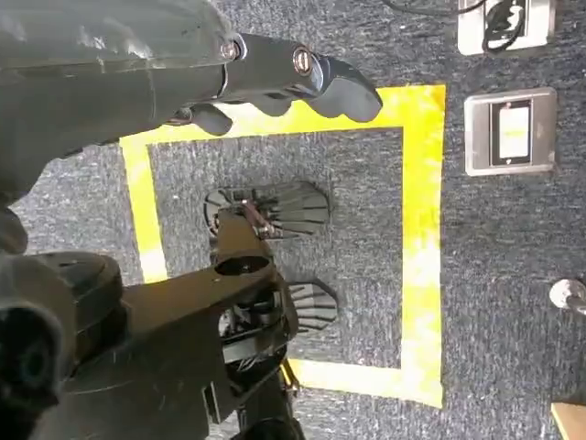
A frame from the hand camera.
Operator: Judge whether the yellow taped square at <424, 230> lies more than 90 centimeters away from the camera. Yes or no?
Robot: No
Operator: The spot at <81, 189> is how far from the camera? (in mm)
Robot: 806 millimeters
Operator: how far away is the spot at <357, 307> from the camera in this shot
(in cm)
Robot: 68.9 centimeters
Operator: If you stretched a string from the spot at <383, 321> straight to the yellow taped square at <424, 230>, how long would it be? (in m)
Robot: 0.176 meters
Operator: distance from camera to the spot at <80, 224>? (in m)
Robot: 0.833 meters
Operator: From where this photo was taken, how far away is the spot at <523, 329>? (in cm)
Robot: 61.6 centimeters
